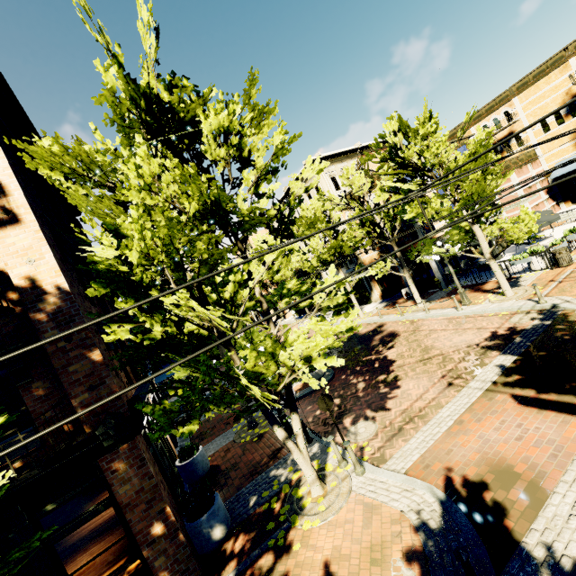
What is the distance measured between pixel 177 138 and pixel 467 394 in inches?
407

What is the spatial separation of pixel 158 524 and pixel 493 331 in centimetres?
1271

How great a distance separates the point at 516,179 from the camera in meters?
24.1

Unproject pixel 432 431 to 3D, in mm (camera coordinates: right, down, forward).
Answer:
(3891, 3867, 7758)

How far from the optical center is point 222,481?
9797 millimetres

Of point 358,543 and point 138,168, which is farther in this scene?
point 358,543

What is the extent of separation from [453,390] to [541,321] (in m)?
4.83

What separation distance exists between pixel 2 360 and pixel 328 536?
686 cm

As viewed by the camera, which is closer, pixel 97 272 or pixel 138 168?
pixel 97 272

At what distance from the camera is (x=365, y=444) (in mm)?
8484

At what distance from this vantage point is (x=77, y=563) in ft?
29.2

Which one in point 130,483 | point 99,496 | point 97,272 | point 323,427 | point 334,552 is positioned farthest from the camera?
point 99,496

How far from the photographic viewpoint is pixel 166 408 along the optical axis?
573cm

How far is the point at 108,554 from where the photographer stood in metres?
8.64

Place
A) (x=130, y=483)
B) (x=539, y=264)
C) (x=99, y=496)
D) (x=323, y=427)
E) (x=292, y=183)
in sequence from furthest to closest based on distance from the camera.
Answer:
(x=539, y=264) → (x=99, y=496) → (x=323, y=427) → (x=292, y=183) → (x=130, y=483)

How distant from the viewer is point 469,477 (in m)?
6.01

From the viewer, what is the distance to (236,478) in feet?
31.5

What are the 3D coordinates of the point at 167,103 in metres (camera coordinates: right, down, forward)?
(-2.37, -3.65, 5.69)

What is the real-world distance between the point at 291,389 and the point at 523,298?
12092mm

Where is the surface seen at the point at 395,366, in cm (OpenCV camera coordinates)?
(466, 341, 1248)

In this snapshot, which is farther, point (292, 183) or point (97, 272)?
point (292, 183)

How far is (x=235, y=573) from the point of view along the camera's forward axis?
616 cm

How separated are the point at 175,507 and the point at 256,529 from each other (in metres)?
2.05
